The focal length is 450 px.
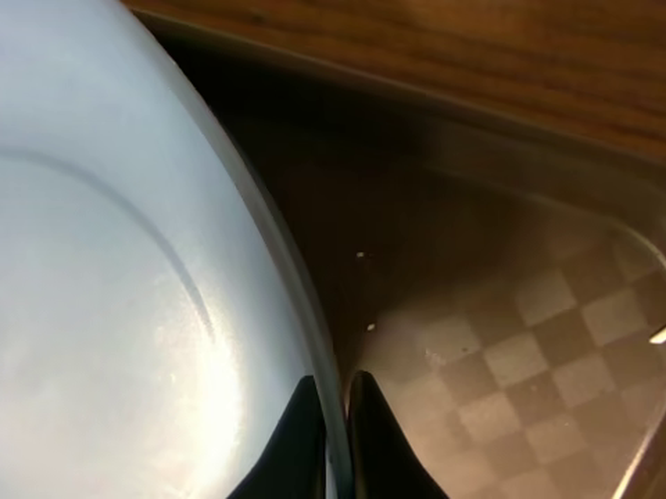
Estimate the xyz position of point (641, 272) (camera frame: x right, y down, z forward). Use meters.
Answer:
(0.073, 0.005, 0.107)

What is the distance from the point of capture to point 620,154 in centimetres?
10.2

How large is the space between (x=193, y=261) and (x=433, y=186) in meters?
0.063

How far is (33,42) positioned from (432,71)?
9.4 cm

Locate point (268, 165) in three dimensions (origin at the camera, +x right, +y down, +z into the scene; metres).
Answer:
(-0.016, -0.021, 0.110)

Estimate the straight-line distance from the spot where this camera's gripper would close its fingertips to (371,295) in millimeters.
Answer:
32

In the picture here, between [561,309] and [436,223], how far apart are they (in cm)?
3.7

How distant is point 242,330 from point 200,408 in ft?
0.087

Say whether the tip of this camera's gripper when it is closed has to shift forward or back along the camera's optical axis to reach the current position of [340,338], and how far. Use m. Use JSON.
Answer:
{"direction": "forward", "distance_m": 0.023}

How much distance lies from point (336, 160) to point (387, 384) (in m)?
0.060

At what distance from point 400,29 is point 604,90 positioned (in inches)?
1.87

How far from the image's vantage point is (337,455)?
0.248 ft

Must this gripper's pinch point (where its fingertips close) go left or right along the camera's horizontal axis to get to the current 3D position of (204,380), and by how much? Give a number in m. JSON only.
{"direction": "left", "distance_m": 0.033}

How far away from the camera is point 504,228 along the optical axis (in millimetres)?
108

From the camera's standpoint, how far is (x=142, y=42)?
0.105m

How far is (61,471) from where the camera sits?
0.437 feet

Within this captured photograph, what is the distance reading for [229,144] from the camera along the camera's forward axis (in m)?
0.110

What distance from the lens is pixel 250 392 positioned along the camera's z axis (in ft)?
0.394

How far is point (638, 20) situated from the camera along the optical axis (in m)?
0.097

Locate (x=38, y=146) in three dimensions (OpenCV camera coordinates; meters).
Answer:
(-0.075, -0.026, 0.113)

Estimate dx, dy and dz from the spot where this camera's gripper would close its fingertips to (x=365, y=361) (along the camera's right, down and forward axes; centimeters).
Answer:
(1.0, -0.5, 2.4)

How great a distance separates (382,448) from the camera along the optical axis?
0.063 metres
